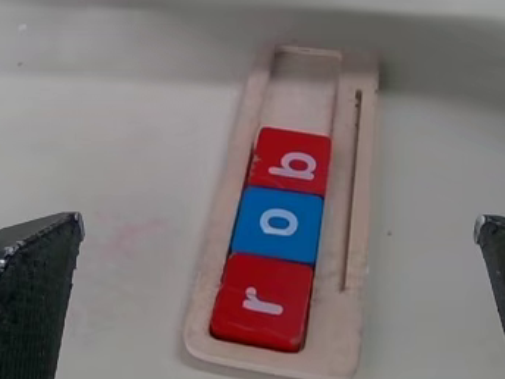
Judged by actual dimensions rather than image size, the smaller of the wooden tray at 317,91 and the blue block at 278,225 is the blue block.
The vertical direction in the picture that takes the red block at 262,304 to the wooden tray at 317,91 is up.
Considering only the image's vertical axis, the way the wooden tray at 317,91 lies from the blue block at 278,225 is up.
